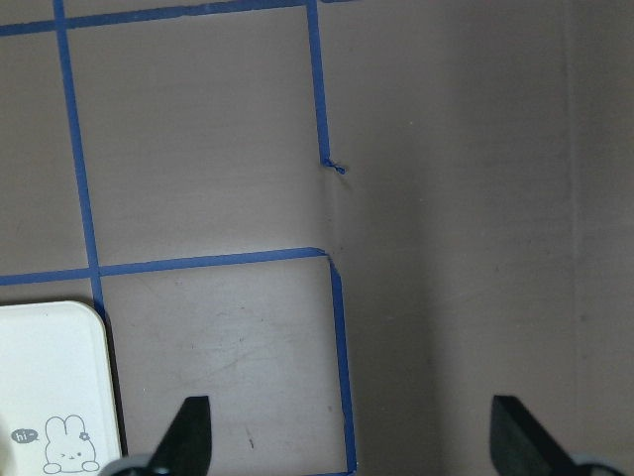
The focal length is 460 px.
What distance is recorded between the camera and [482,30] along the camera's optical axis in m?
0.43

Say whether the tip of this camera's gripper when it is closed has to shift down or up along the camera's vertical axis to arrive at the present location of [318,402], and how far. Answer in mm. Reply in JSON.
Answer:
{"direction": "down", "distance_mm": 109}

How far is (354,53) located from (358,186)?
126 millimetres

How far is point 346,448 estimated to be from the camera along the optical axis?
477 mm

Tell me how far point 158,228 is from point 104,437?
225mm

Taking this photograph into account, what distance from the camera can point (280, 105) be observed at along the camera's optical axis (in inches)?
17.40

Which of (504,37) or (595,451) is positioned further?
(595,451)

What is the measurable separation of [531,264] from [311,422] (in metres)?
0.27

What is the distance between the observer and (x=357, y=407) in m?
0.47

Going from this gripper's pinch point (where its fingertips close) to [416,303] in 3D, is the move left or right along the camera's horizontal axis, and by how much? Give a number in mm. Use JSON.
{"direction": "right", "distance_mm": 85}

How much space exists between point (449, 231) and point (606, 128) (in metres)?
0.18

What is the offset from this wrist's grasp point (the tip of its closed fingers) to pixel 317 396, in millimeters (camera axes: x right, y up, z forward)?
(-14, -103, 311)

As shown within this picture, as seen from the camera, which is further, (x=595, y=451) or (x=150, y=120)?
(x=595, y=451)

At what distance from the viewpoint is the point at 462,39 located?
1.428 ft

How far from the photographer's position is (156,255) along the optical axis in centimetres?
45.8

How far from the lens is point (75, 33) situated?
17.19 inches

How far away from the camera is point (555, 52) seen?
436mm

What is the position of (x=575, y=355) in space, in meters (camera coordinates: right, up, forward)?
(0.260, -0.117, 0.466)

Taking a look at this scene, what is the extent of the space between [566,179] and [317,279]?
0.26 meters

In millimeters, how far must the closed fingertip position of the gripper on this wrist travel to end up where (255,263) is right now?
309

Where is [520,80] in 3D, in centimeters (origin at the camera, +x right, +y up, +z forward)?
(19.2, 15.2, 43.9)

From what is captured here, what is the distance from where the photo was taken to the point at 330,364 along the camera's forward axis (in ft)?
1.53

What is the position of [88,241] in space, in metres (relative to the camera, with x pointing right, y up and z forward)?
(-0.229, -0.001, 0.457)

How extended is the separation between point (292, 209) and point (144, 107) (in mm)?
173
